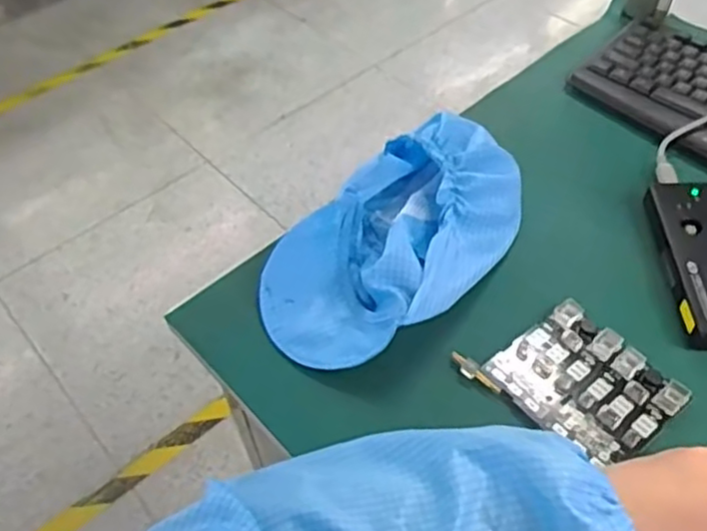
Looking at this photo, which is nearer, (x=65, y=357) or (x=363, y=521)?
(x=363, y=521)

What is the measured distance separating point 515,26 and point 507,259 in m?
1.739

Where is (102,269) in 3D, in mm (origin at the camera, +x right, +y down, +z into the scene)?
(-571, 10, 1533)

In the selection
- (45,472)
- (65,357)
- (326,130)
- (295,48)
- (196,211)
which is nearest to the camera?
(45,472)

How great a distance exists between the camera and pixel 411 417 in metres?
0.493

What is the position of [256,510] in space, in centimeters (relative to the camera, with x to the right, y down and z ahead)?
(-5.6, 14.0, 38.5)

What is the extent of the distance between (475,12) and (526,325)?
1805mm

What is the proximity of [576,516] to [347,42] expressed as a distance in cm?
183.2

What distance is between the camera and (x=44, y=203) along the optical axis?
1.666 meters

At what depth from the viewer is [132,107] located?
6.042 ft

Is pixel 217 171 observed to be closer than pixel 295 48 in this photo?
Yes

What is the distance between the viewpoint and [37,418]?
131.3cm

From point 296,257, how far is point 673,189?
1.081 feet

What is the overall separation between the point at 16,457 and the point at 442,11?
169.2 cm

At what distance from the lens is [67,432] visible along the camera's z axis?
50.83 inches

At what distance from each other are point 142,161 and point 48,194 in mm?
244

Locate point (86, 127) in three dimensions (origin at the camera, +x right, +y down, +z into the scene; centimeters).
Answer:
(-71.6, -37.1, 180.8)

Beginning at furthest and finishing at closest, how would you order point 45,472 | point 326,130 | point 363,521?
point 326,130, point 45,472, point 363,521

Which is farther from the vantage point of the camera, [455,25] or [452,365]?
[455,25]

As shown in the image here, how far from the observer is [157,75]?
1883mm

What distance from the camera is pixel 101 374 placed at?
1.370 metres

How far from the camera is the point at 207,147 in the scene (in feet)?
5.869

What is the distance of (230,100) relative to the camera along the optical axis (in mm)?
1897
